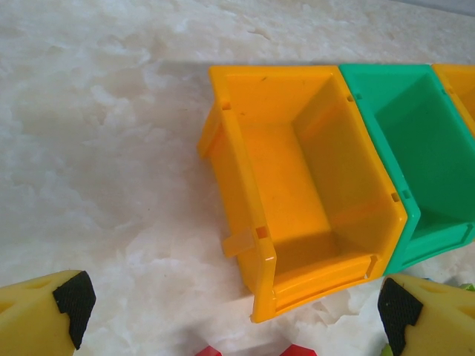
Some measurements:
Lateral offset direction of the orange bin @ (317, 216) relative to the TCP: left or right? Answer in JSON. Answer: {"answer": "right"}
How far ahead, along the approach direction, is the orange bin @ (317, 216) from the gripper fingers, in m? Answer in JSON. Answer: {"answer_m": 0.168}
